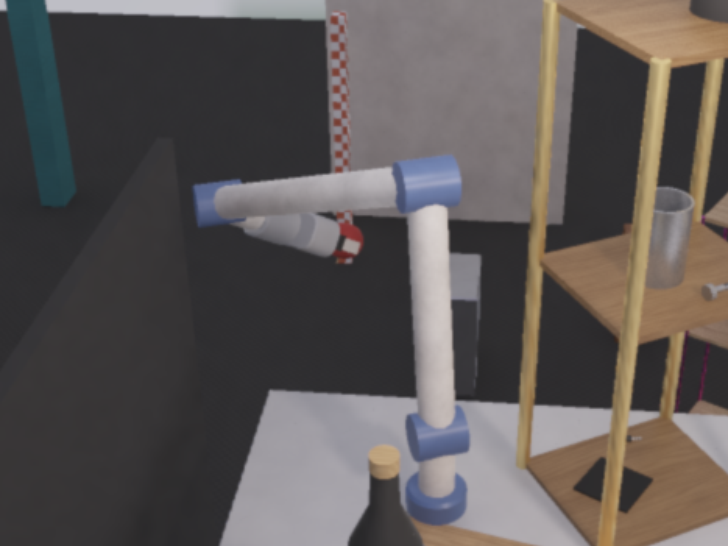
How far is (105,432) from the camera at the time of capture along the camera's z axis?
4.353 ft

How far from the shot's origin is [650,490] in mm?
1490

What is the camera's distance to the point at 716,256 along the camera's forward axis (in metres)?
1.38

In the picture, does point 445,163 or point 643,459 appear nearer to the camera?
point 445,163

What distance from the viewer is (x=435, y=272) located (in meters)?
1.33

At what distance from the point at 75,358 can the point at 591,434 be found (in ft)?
2.42

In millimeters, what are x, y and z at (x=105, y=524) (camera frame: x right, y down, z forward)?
(-296, 288, 1343)

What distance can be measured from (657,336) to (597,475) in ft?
1.09

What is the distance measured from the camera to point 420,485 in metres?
1.46

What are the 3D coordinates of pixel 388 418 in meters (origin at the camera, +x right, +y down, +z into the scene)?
(0.036, 0.207, 1.646)

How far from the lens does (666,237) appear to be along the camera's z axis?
128.1 centimetres

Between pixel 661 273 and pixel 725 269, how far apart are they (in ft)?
0.33

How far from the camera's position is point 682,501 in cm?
147.1

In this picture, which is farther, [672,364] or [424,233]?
[672,364]

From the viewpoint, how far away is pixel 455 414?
1.41 meters

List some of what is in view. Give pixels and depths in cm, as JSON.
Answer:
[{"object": "mug", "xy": [669, 237], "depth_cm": 128.1}, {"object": "tile", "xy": [629, 485], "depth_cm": 149.3}]

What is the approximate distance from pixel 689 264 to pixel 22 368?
761mm
